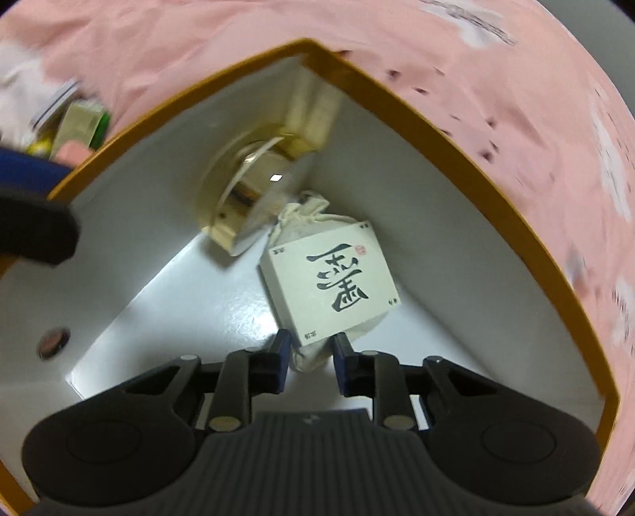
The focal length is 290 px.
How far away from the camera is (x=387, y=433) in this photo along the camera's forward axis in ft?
0.17

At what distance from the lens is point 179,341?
0.17m

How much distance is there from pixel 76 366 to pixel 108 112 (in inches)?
8.32

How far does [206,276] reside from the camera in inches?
6.93

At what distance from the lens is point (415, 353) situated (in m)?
0.19

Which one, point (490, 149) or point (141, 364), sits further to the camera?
point (490, 149)

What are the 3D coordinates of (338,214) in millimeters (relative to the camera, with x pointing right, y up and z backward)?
(15, 30, -168)

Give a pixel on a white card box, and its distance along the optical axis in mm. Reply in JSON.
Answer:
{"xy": [337, 286], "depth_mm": 139}

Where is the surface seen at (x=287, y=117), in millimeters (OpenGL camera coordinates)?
(-13, 78, -142)

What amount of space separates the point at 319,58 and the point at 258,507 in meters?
0.15

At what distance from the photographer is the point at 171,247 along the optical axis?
162 mm

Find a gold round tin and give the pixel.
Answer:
[254,187]

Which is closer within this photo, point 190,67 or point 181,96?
point 181,96

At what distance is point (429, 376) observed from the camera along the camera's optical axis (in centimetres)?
7.8

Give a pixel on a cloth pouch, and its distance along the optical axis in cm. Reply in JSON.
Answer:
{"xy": [302, 218], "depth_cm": 15.4}

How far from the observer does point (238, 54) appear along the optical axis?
19.0cm

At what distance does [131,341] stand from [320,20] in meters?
0.30

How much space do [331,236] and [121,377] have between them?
158mm

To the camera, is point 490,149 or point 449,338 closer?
point 449,338

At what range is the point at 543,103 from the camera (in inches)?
9.55
